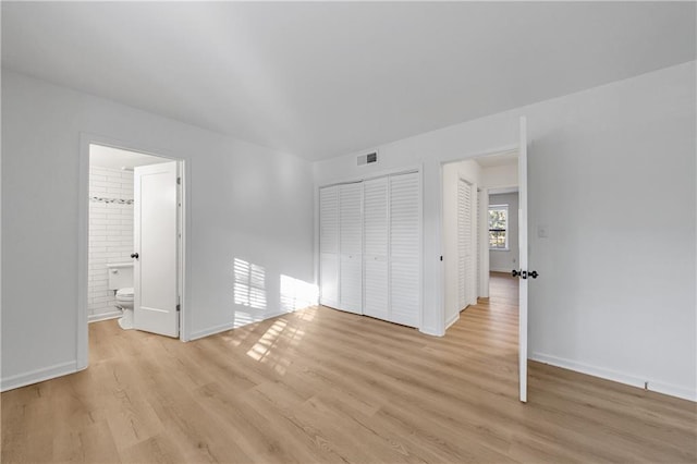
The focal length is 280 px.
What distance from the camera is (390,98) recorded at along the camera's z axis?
255 centimetres

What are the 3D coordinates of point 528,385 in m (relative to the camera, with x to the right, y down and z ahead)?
(1.46, 1.24, 2.22)

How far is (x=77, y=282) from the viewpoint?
2426 mm

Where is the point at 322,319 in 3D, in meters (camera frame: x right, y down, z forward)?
(-0.36, 1.24, 3.88)

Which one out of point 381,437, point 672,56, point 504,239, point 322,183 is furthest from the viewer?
point 504,239

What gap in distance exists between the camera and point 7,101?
6.98 ft

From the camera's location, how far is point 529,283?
2748 mm

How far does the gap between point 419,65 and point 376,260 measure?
2502mm

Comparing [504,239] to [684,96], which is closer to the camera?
[684,96]

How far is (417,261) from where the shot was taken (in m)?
3.47

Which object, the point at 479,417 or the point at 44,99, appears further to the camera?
the point at 44,99

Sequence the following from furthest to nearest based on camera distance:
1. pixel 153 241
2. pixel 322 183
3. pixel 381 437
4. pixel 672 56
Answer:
1. pixel 322 183
2. pixel 153 241
3. pixel 672 56
4. pixel 381 437

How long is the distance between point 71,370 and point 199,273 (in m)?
1.28

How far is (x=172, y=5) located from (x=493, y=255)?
31.8 ft

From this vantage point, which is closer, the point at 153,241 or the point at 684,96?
the point at 684,96

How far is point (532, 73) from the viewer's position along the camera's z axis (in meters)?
2.16

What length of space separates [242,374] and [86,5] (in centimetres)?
268

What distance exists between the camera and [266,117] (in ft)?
9.62

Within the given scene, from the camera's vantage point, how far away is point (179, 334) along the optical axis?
316cm

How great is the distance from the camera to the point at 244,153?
12.1 feet

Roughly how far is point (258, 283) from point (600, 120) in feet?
13.4

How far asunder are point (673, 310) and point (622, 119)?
5.09 feet

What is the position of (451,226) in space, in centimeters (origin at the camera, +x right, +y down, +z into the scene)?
(140, -8, 375)
